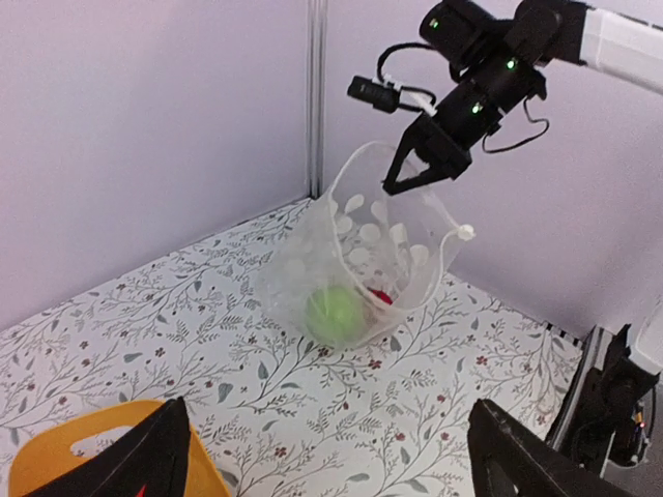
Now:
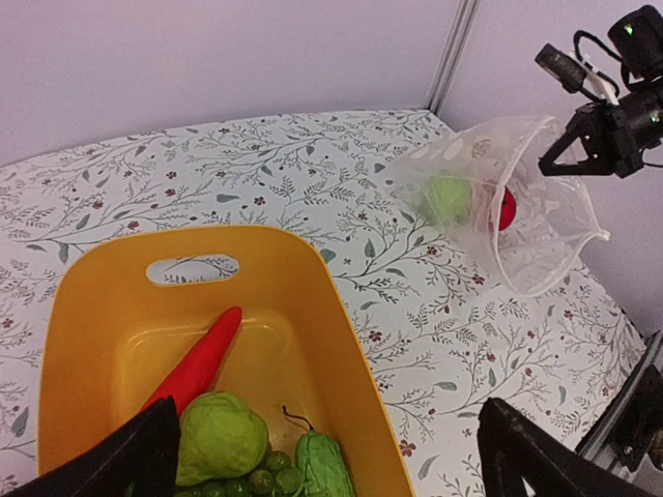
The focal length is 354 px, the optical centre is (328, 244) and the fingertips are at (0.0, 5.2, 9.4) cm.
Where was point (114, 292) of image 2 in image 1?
[53, 472]
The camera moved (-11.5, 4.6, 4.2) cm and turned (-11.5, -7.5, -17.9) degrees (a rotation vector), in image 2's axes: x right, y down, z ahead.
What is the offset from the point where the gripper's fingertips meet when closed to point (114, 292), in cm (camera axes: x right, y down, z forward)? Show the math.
Match in image 1: (53, 472)
Lens distortion: too large to triangulate
Estimated depth ≈ 26.1 cm
Right of the camera ≈ -18.2 cm
Down from the camera ≈ 4.1 cm
Offset = (right, down, depth) − fingertips = (-18.2, 4.1, 26.1) − (0.0, 5.2, 9.4) = (-18.2, -1.1, 16.7) cm
Between the fingers? no
